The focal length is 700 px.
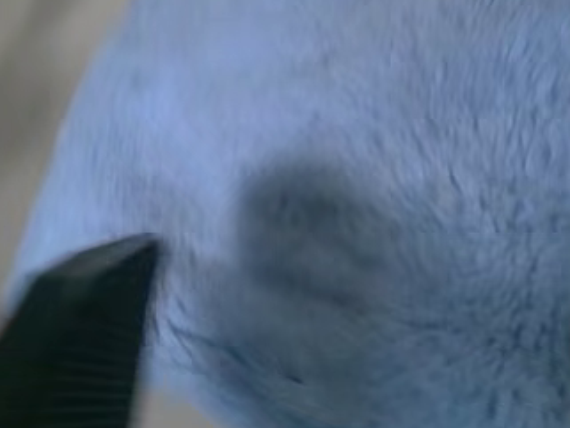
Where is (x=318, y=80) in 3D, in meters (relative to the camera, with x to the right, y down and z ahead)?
(0.006, -0.023, 0.118)

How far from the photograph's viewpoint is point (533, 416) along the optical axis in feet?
0.260

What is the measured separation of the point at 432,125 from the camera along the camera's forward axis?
9.7cm

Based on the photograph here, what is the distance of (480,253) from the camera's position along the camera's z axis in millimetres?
88

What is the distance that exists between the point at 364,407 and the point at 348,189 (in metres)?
0.032

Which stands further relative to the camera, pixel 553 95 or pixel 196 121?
pixel 196 121

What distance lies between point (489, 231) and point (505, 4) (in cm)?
3.2

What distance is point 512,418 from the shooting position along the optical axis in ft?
0.265

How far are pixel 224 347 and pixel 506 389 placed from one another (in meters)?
0.052

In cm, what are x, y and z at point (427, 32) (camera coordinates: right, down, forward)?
(2.1, -2.7, 10.2)

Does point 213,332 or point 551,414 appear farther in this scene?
point 213,332

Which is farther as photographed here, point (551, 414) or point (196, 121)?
point (196, 121)

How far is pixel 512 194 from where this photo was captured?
0.086 metres

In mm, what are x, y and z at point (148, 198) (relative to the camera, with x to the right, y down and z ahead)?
(-28, -3, 148)

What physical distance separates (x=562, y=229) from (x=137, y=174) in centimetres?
9.7

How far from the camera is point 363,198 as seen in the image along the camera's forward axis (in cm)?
10.4

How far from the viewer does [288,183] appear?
118 mm

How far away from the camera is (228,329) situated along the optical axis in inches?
4.70

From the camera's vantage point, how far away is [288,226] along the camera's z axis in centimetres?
11.5
